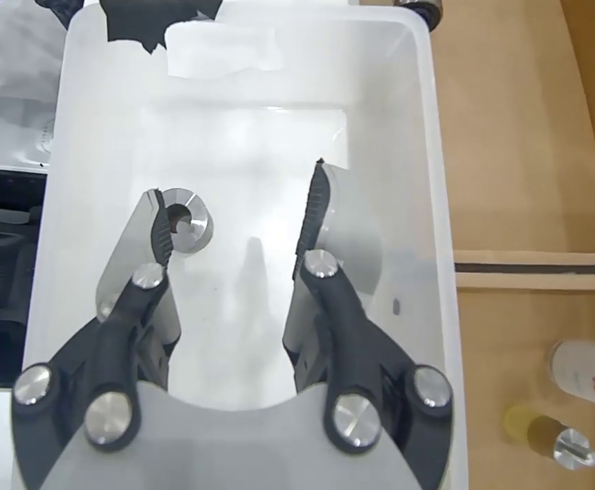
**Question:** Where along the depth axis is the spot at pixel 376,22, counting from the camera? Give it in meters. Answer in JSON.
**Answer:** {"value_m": 0.170}

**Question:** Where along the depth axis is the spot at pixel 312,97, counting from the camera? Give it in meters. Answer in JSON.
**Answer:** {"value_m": 0.251}

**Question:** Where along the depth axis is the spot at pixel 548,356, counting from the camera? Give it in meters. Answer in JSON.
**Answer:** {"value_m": 0.277}

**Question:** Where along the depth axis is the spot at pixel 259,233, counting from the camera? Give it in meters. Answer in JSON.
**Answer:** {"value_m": 0.251}

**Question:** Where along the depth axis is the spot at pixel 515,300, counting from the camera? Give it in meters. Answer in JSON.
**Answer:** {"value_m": 0.276}

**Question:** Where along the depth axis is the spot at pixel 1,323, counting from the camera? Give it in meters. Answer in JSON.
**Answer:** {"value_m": 0.492}

